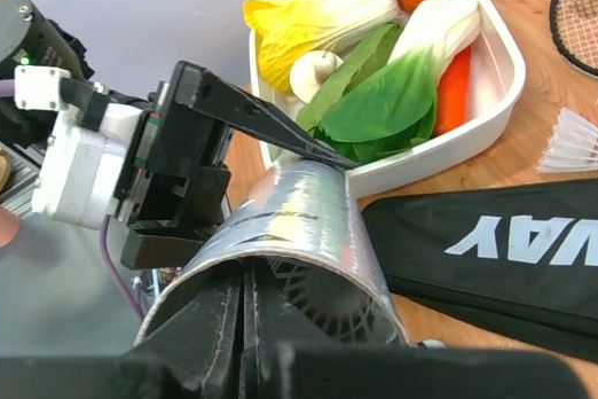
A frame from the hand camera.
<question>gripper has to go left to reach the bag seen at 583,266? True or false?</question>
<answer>false</answer>
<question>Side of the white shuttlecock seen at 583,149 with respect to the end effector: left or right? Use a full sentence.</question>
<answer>With respect to the fingers, the white shuttlecock seen at 583,149 is located on the right.</answer>
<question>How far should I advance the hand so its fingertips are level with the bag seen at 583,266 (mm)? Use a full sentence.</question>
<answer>The fingertips would draw level with the bag seen at 583,266 after a forward move of 140 mm.</answer>
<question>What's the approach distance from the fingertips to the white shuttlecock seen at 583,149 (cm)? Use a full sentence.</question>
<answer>Along where the gripper points, the separation between its tips and the white shuttlecock seen at 583,149 is 23.2 cm.</answer>
